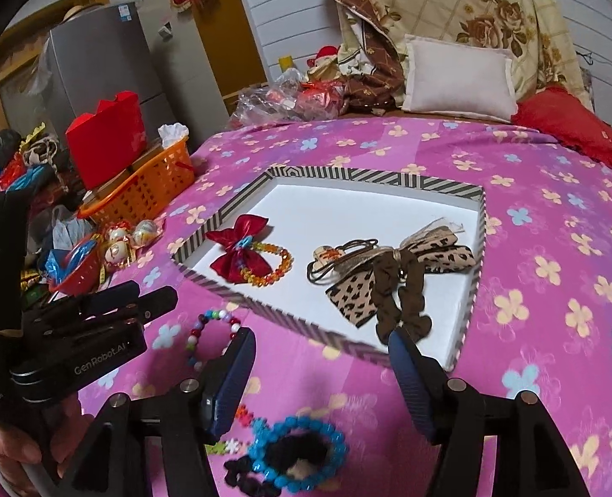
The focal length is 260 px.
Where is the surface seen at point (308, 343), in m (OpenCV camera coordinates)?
(0.002, 0.081, 0.214)

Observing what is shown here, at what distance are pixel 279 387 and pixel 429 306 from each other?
0.473 feet

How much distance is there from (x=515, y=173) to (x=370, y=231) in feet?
0.963

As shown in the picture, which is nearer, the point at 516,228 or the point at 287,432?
the point at 287,432

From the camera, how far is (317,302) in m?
0.243

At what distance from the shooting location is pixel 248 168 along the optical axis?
0.565 m

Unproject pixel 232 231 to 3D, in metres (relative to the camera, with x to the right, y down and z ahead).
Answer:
(-0.095, -0.022, 0.332)

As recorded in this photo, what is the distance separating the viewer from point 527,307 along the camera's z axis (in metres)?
0.170

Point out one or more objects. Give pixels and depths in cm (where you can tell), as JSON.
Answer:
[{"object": "leopard-print bow", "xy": [358, 298], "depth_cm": 23.1}, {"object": "brown scrunchie", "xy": [405, 300], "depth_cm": 19.2}, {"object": "black scrunchie", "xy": [248, 481], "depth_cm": 12.7}, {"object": "blue bead bracelet", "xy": [311, 430]}, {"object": "small flower-bead chain", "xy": [231, 445]}]

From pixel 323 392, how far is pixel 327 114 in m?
0.833

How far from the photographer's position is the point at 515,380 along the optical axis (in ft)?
0.433

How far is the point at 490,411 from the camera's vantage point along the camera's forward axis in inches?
2.20

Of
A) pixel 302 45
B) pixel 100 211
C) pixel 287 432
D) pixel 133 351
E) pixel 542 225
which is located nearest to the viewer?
pixel 133 351

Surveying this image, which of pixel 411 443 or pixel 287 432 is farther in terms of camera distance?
pixel 287 432

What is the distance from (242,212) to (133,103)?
0.416 m

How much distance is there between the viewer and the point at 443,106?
2.232ft

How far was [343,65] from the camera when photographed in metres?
0.826

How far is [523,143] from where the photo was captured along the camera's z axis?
1.288 feet
